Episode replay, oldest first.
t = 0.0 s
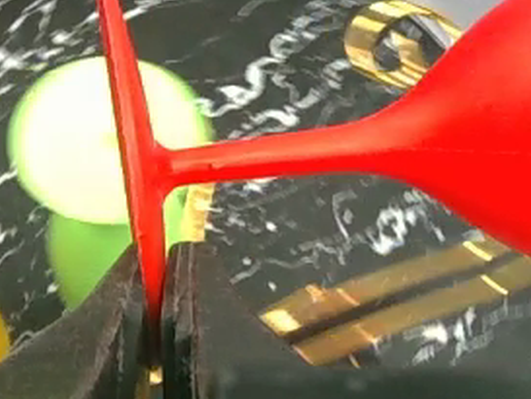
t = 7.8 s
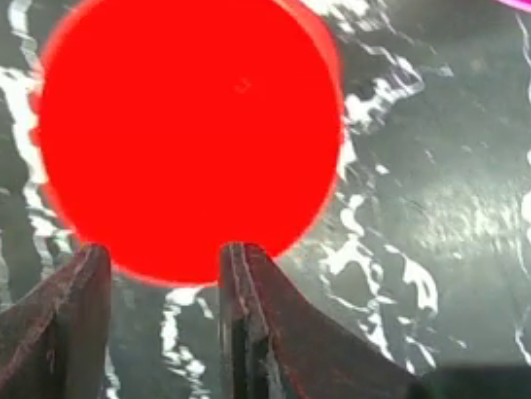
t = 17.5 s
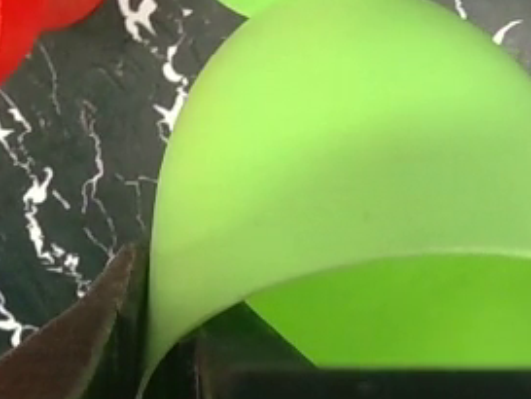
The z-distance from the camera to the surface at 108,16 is 0.337m.
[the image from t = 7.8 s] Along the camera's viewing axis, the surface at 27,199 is 0.388m out.
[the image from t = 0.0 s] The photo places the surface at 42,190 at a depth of 0.289m.
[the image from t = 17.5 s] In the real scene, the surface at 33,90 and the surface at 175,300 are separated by 0.270m, point to point.
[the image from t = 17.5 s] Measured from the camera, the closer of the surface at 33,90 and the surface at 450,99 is the surface at 450,99.
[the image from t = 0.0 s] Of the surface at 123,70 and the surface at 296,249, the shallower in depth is the surface at 123,70.
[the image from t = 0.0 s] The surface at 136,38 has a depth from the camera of 0.649m.
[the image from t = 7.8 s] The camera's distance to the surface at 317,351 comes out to 0.092m.
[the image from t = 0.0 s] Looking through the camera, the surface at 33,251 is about 0.551m away.
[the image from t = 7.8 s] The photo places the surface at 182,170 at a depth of 0.205m.
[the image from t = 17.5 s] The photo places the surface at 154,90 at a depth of 0.350m.
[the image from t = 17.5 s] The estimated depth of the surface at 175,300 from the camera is 0.108m.
